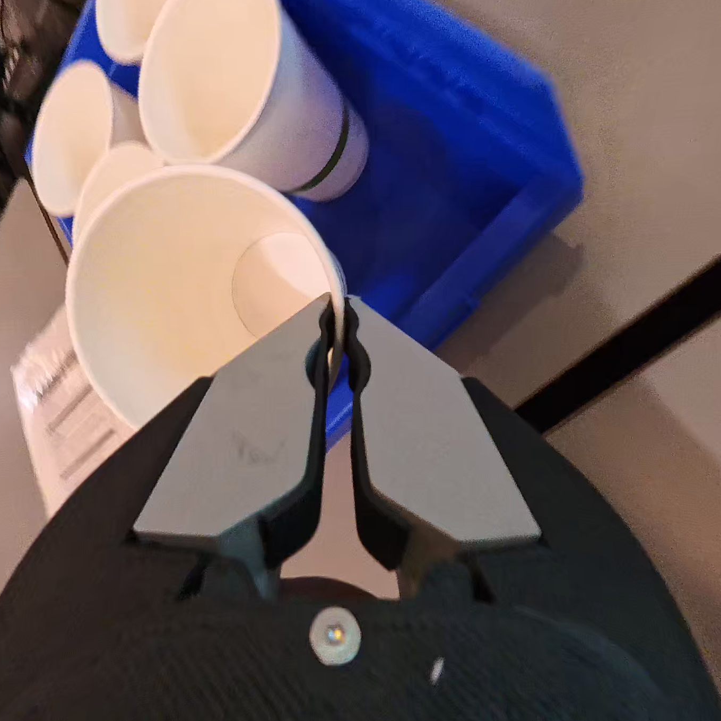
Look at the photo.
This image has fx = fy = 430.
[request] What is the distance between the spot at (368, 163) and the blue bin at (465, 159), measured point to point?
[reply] I'd say 0.063 metres.
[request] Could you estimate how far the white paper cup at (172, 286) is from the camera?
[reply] It's roughly 0.155 metres from the lens.
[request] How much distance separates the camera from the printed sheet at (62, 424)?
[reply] 0.461 metres or so.
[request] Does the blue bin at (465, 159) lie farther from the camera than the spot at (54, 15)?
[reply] No.
